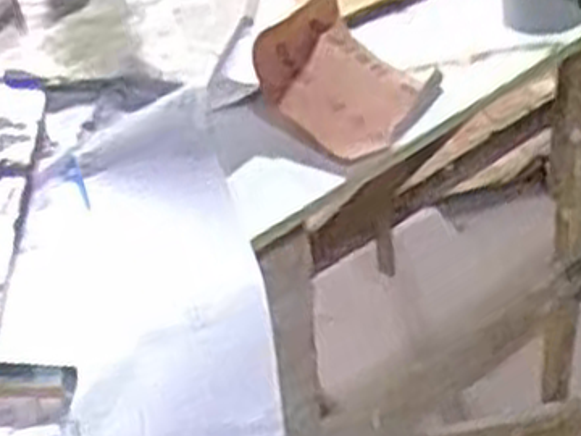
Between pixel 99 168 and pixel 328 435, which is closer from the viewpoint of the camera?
pixel 99 168

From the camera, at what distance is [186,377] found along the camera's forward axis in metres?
0.633

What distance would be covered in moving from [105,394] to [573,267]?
579mm

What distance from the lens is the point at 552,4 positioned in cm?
91.3

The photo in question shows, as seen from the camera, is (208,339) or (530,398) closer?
(208,339)

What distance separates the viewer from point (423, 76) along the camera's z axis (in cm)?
80.9

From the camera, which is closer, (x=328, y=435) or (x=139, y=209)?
(x=139, y=209)

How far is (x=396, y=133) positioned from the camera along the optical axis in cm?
76.1

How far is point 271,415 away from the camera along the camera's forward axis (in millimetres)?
645

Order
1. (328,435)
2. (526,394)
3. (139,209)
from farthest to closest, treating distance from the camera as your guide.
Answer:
1. (526,394)
2. (328,435)
3. (139,209)

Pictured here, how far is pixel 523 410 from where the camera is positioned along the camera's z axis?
3.434 feet

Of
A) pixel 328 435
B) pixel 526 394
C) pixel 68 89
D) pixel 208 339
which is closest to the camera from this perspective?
pixel 208 339

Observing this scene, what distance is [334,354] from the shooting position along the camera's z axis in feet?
5.708

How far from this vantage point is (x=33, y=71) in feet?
2.747

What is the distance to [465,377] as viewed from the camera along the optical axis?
1015 mm

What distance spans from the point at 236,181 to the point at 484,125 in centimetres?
109.3

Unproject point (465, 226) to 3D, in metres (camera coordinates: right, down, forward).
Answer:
(0.288, 0.014, 1.999)

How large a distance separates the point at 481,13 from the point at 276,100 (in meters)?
0.219

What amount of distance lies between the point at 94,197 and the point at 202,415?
15.8cm

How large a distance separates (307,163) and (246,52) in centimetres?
12.4

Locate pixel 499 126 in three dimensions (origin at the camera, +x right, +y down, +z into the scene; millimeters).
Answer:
(308, -135, 1796)

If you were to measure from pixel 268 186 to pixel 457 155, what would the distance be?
1092mm

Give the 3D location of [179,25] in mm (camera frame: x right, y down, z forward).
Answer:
(-80, -140, 906)
